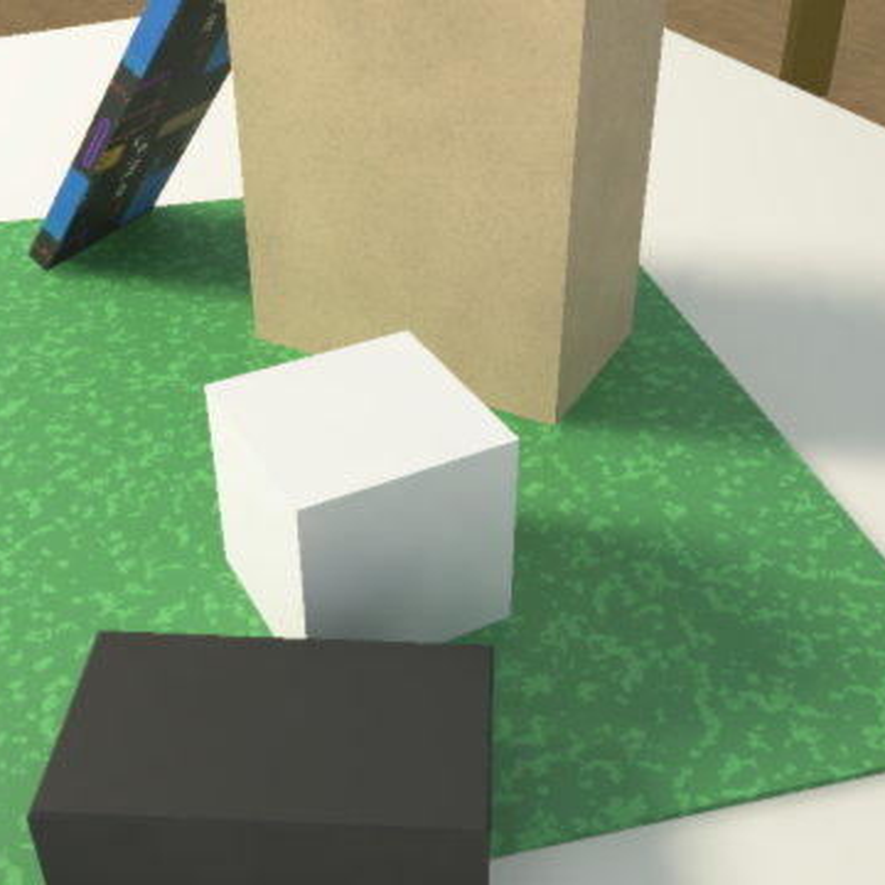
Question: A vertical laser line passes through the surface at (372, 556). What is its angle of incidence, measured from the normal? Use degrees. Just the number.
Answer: 90

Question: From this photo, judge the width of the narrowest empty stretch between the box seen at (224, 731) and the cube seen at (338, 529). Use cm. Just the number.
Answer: 0.6

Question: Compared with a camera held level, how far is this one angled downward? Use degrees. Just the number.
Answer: 35

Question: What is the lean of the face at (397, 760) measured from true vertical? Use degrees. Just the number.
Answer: 90

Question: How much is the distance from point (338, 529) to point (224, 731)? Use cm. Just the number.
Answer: 4.1

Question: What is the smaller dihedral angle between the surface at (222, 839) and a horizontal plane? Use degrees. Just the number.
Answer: 90

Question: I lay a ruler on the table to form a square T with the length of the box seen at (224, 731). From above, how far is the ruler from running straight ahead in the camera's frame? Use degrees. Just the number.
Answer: 3

